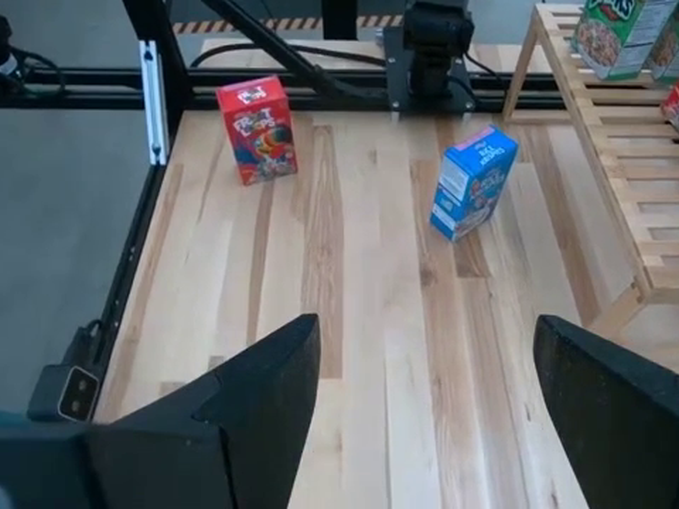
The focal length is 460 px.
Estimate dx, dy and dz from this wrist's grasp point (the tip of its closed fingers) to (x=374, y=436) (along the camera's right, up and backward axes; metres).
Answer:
(0.012, -0.154, -0.325)

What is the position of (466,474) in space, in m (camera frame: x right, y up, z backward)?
(0.117, -0.203, -0.408)

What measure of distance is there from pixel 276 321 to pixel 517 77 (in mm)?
470

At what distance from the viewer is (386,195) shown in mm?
605

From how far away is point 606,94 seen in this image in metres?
0.443

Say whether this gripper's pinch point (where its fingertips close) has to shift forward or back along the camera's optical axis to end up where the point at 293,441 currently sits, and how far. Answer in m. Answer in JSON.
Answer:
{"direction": "back", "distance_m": 0.020}

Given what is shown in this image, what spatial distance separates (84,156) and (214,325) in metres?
1.656

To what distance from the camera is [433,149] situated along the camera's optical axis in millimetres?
653

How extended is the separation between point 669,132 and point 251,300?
46.0 centimetres

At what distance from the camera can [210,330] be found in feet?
1.652

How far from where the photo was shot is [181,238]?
573mm

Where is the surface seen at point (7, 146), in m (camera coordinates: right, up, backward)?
(-1.281, 0.421, -1.902)

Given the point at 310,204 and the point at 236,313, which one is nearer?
the point at 236,313

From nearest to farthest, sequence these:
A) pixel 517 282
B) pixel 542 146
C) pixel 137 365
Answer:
pixel 137 365 < pixel 517 282 < pixel 542 146

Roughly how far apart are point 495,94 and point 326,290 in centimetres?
43.0

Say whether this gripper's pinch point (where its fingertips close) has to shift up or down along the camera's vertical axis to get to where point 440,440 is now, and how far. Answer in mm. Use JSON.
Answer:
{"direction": "down", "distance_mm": 158}

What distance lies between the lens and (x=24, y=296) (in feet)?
4.984

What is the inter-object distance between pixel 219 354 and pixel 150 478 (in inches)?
18.17

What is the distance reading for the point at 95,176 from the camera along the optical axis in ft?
5.895

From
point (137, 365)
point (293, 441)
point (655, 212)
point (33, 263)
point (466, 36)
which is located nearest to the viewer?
point (293, 441)

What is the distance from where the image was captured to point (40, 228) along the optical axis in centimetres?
166.7

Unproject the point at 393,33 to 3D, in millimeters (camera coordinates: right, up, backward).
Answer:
(94, 378, -775)

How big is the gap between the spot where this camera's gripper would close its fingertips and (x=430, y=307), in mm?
411

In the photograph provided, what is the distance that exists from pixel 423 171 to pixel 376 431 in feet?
1.161

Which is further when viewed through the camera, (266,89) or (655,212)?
(266,89)

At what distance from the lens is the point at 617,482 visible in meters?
0.069

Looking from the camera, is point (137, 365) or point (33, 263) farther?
point (33, 263)
